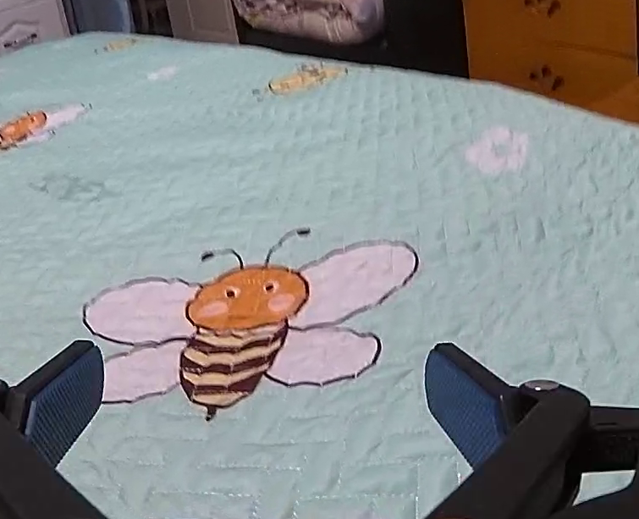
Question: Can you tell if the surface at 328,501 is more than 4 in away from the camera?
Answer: yep

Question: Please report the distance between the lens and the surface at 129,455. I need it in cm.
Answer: approximately 25.0 cm

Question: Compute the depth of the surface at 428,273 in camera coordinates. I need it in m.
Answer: approximately 0.330 m

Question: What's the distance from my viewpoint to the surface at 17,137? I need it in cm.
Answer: approximately 69.5 cm

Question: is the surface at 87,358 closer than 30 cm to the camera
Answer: yep

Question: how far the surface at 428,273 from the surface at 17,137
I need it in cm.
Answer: approximately 57.9 cm

